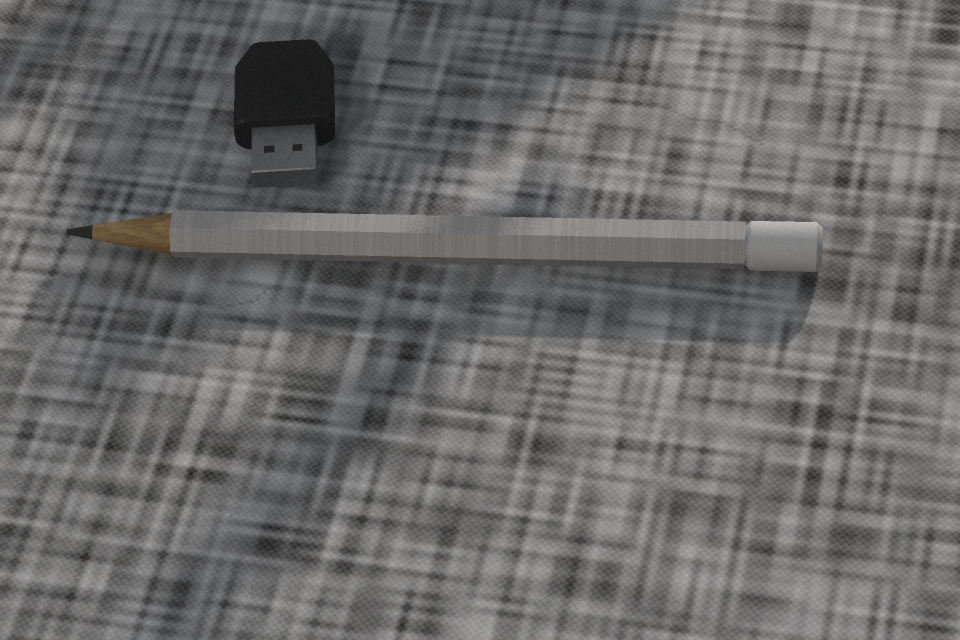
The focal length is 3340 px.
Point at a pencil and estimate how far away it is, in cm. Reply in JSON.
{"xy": [471, 239], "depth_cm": 60.2}
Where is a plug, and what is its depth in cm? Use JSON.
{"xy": [284, 110], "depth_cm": 62.7}
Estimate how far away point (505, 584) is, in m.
0.558
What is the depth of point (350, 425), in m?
0.584
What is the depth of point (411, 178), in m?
0.624
